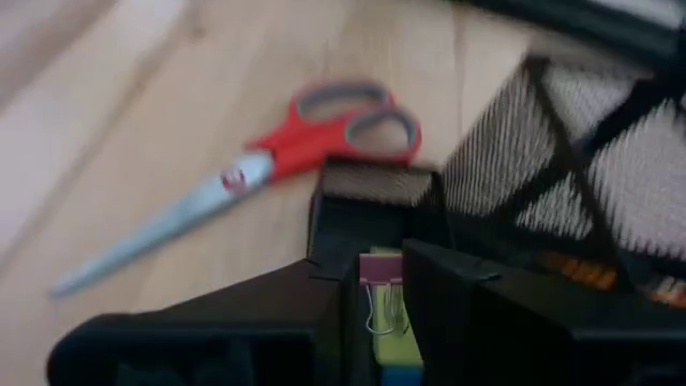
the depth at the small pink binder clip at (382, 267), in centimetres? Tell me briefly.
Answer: The z-distance from the camera to the small pink binder clip at (382, 267) is 9.2 centimetres.
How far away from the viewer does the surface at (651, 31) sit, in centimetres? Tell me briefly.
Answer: In this image, the depth of the surface at (651, 31) is roughly 34.9 centimetres.
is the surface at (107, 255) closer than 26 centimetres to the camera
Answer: Yes
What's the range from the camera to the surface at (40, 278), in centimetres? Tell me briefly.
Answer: From the lens, the surface at (40, 278) is about 13.2 centimetres away.
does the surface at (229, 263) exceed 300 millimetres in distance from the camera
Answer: No
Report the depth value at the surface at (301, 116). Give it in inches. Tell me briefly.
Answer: The depth of the surface at (301, 116) is 7.6 inches.
